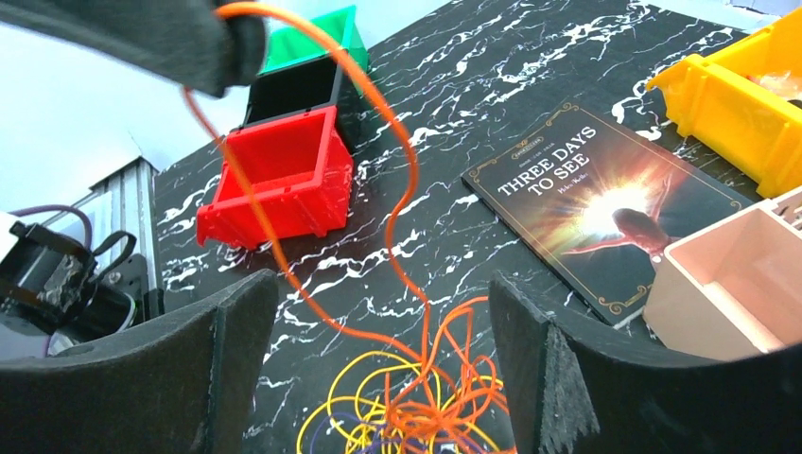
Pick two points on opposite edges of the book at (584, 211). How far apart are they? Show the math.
True size ≈ 14.8 cm
Edges: (539, 257), (653, 143)
Size in the image = √((653 - 539)² + (257 - 143)²) = 161 px
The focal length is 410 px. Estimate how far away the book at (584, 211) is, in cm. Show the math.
Distance = focal length · true size / size in the image = 410 · 14.8 / 161 = 37.7 cm
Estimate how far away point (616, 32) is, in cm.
50.9
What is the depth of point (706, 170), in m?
0.359
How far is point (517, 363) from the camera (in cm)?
10.9
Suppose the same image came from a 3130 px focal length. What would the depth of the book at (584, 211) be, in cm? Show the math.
Distance = focal length · true size / size in the image = 3130 · 14.8 / 161 = 287.7 cm
